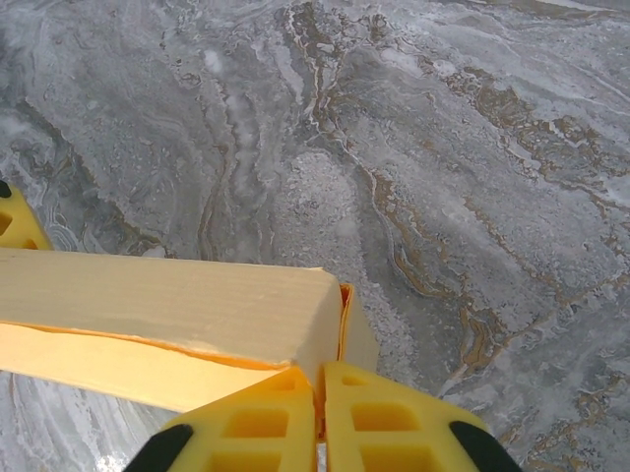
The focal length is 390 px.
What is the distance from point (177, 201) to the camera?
0.266 metres

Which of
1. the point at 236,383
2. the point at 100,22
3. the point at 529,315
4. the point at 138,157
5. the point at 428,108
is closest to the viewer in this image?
the point at 236,383

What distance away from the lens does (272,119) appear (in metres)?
0.279

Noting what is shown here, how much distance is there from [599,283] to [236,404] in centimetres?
19.1

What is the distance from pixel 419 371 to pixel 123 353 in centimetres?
13.9

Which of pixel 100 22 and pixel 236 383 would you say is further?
pixel 100 22

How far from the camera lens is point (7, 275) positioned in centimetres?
12.6

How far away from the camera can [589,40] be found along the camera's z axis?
0.246m

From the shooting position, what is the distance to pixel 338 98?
273 millimetres

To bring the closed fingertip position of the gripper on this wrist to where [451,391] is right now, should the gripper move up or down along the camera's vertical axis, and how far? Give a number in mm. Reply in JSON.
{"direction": "down", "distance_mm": 38}

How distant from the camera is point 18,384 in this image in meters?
0.233

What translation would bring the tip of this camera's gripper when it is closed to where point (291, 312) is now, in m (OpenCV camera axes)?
(-0.007, -0.017, 0.001)

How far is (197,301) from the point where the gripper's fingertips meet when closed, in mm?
38

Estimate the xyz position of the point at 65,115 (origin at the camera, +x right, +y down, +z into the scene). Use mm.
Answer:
(-222, -107, 337)

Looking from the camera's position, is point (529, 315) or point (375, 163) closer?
point (529, 315)

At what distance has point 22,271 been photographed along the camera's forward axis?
0.414 ft

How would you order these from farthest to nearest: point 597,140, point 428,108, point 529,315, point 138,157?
point 138,157
point 428,108
point 597,140
point 529,315

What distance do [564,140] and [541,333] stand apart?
116mm

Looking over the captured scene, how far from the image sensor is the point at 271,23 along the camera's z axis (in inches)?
12.85

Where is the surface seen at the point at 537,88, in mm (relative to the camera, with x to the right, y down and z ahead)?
(139, -94, 240)

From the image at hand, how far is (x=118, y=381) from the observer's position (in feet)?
0.331

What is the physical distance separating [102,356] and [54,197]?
0.252 meters

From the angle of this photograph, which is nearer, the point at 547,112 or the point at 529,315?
the point at 529,315

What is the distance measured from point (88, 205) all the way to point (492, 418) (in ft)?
0.961

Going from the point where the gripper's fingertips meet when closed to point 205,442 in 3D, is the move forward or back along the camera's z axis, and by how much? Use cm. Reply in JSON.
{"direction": "back", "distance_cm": 3.4}

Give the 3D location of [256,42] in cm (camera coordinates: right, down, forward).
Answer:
(-5.0, -16.2, 32.0)

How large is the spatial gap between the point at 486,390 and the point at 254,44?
0.991 ft
